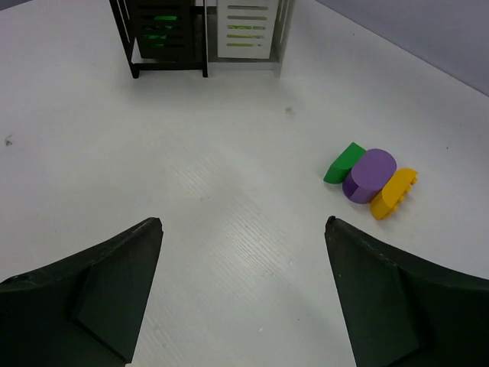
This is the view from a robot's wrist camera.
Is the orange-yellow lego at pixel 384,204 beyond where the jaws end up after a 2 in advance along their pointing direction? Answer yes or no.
Yes
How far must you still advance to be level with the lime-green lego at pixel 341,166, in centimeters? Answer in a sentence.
The lime-green lego at pixel 341,166 lies ahead of the gripper tips, along the gripper axis, by 14.8 cm.
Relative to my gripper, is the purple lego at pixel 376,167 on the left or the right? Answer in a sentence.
From the hand's current position, the purple lego at pixel 376,167 is to the right.
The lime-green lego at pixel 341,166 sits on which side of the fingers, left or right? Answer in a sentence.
In this image, the lime-green lego at pixel 341,166 sits on the gripper's right.
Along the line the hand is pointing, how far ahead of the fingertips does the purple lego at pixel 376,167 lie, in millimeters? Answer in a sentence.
The purple lego at pixel 376,167 lies ahead of the gripper tips, along the gripper axis, by 148 mm.
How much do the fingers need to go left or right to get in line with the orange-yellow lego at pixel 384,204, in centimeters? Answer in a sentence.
The side offset from the fingertips to the orange-yellow lego at pixel 384,204 works out to 14.7 cm to the right.
